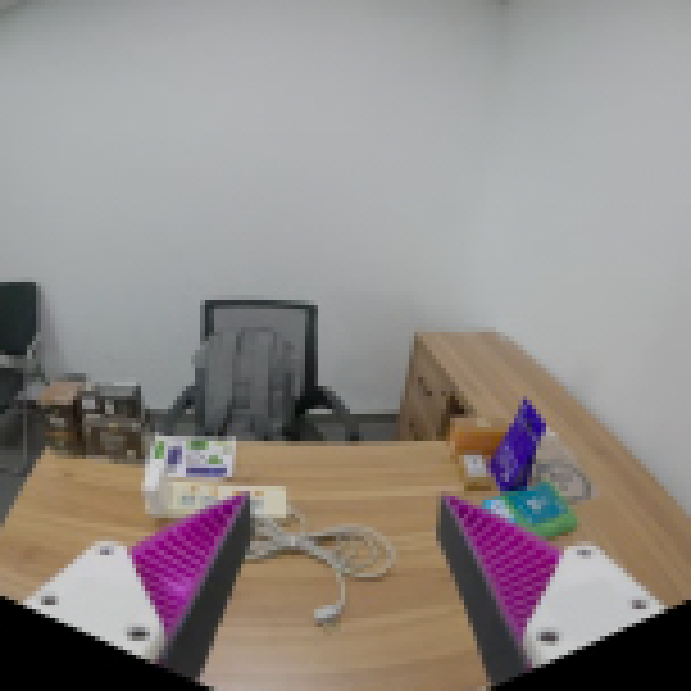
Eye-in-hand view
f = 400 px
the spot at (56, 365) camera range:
1.74 m
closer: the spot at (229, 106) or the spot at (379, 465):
the spot at (379, 465)
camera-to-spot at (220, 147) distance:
1.53 m
